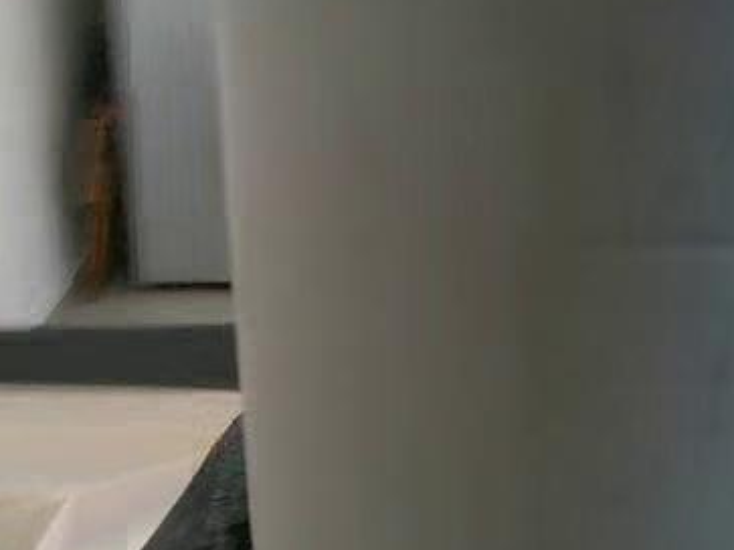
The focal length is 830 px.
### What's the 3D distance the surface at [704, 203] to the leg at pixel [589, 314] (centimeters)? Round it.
Around 1 cm.

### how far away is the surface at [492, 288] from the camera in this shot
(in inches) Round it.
Around 2 in.

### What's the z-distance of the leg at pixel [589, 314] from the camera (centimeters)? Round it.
Around 5 cm.

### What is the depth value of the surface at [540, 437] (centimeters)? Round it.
Around 6 cm.

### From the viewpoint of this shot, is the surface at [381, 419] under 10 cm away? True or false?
True.

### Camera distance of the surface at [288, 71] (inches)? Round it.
Around 2 in.

